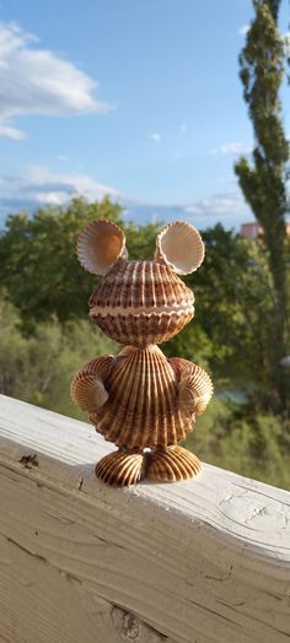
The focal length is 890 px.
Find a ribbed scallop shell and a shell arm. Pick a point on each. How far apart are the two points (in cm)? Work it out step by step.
Ribbed scallop shell: pixel (141, 403), depth ~ 34.8 cm
Shell arm: pixel (92, 383), depth ~ 35.2 cm
Gap in the image plane ~ 2.1 cm
Depth gap = 35.2 - 34.8 = 0.4 cm
Distance = sqrt(gap in the image plane**2 + depth gap**2) = sqrt(2.1**2 + 0.4**2) = 2.1 cm
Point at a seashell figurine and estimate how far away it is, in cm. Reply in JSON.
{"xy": [143, 369], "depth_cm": 35.2}
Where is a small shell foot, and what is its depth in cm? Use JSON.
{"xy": [172, 465], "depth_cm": 33.5}
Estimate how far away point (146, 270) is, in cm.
35.0
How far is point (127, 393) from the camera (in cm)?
35.2
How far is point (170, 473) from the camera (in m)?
0.334
